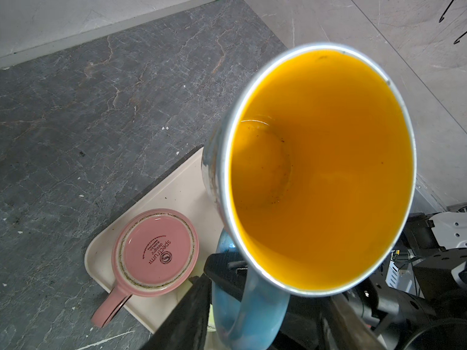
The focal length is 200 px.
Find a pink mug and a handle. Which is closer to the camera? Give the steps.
Pink mug: at (154, 256), depth ≈ 21.8 cm
Handle: at (247, 321), depth ≈ 8.3 cm
Compare the depths: 8.3 < 21.8
Closer to the camera: handle
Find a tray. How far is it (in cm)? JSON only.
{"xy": [178, 194], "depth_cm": 36.1}
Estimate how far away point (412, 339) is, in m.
0.126
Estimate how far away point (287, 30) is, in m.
0.669
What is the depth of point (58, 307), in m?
0.259
